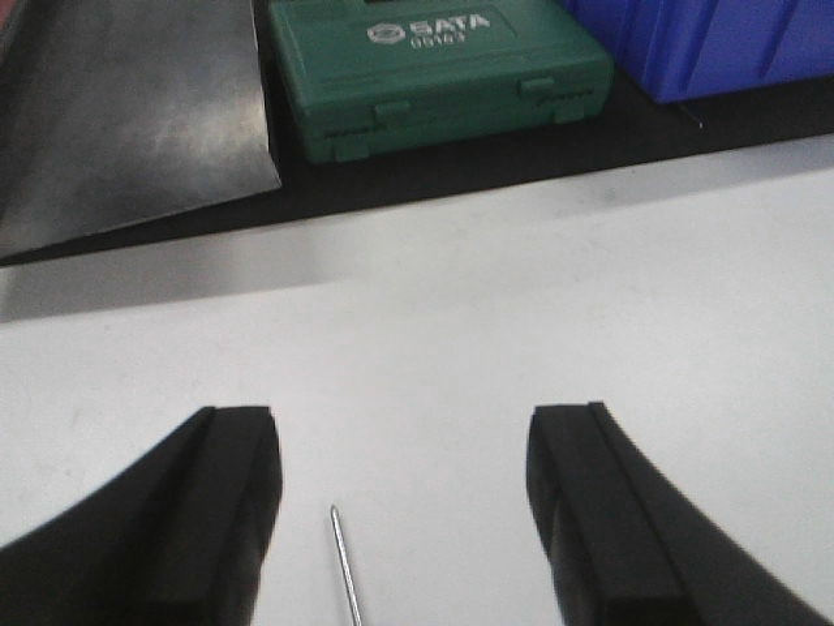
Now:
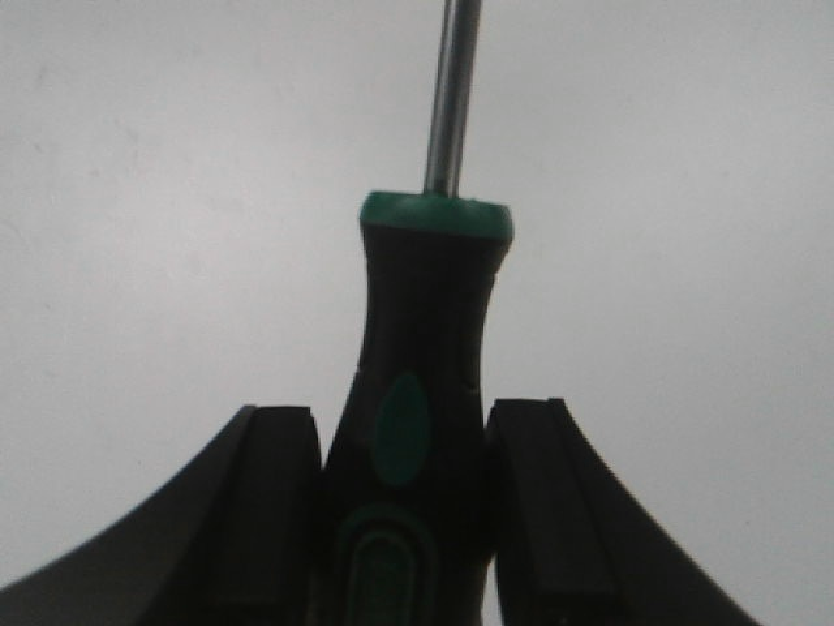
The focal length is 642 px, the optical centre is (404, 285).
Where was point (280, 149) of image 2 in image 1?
hidden
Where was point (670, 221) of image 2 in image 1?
hidden
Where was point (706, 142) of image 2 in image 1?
[588, 397]
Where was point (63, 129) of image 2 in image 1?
[95, 450]
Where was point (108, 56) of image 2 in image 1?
[131, 388]
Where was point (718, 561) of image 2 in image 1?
out of view
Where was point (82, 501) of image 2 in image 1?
out of view
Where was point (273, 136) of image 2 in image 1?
hidden
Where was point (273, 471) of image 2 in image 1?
on the gripper
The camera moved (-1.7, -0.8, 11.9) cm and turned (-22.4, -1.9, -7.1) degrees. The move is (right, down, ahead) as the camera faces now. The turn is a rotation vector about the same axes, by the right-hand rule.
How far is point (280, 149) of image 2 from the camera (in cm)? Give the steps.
Same point in image 1: hidden, so can't triangulate
Depth by eye ≈ 38.0 cm
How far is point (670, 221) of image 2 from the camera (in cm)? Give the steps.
Same point in image 1: hidden, so can't triangulate
Depth by eye ≈ 36.8 cm
